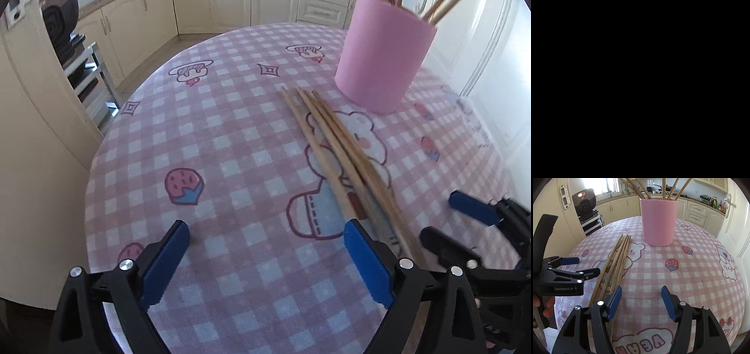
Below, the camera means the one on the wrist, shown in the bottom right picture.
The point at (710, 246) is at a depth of 182 millimeters.
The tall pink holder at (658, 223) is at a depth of 144 millimeters.
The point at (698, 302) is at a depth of 100 millimeters.
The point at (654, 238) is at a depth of 175 millimeters.
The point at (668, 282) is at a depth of 130 millimeters.
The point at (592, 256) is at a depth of 187 millimeters.
